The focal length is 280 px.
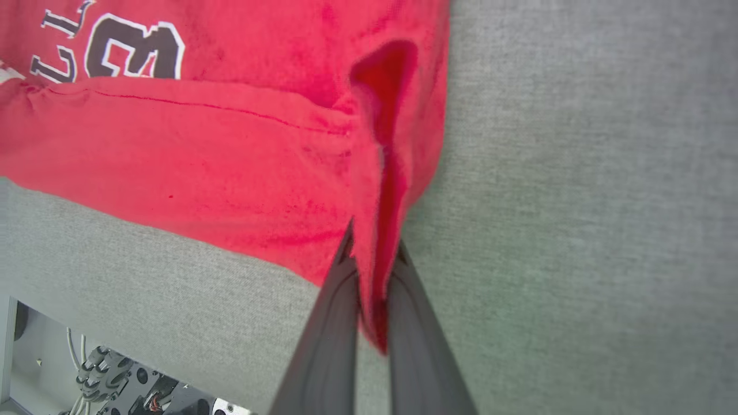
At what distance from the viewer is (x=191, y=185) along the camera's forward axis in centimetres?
14.2

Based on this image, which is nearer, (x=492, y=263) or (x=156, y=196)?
(x=492, y=263)

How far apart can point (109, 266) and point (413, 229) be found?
7.56 inches

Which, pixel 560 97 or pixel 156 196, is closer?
pixel 560 97

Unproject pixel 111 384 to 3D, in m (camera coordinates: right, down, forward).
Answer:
(-0.415, 0.296, 0.429)

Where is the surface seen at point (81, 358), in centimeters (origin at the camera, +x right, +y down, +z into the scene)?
(-74.6, 40.8, 68.6)

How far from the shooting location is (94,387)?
16.33 inches

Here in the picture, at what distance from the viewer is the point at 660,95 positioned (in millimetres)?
91

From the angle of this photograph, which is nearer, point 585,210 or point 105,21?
point 585,210

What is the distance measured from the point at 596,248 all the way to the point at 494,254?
0.114 ft

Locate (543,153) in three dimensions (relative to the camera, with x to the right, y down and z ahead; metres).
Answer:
(0.064, -0.018, 0.101)

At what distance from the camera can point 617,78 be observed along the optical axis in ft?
0.31

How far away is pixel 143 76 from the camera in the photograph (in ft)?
0.48

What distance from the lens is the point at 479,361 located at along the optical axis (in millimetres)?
112

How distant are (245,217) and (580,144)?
0.463ft

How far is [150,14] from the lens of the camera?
0.470 feet

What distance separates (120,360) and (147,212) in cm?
46.7

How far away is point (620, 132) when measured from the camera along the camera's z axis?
0.10 meters

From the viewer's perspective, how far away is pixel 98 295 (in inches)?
7.05

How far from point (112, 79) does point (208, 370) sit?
6.95 inches

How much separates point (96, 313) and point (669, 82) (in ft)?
1.07
